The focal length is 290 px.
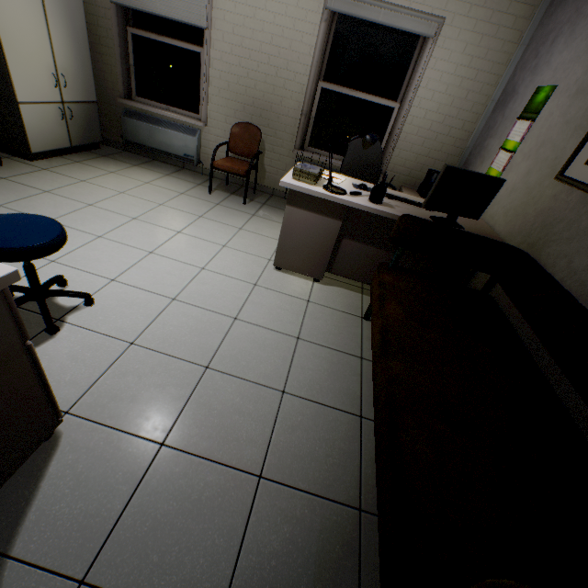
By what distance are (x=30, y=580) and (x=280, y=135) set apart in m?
4.63

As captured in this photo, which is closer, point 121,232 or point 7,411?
point 7,411

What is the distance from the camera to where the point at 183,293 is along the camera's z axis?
234 cm

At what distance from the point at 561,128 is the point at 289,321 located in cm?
249

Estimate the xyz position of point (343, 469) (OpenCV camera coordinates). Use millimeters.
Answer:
(256, 913, 1533)

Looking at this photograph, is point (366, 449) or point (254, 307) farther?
point (254, 307)

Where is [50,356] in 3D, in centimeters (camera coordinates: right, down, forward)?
(-137, 36, 166)

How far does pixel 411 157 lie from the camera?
4055mm

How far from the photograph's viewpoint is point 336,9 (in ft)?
11.0

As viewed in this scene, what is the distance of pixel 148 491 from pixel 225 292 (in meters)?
1.48

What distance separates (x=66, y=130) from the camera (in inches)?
154

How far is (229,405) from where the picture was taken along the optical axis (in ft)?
5.48

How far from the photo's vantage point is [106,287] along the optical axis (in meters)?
2.20

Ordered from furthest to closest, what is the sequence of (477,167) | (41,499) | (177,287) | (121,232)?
(477,167)
(121,232)
(177,287)
(41,499)

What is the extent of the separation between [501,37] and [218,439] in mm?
4811

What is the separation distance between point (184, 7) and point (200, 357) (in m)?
4.37

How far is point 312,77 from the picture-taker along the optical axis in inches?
148

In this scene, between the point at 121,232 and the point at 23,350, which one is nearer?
the point at 23,350

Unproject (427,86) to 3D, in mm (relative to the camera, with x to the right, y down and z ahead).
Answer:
(1642, -2545, 3611)

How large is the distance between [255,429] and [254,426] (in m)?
0.02

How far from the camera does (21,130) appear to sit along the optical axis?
3.44 m

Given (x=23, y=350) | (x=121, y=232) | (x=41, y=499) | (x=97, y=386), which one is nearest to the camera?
(x=23, y=350)

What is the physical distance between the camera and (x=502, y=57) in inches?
132
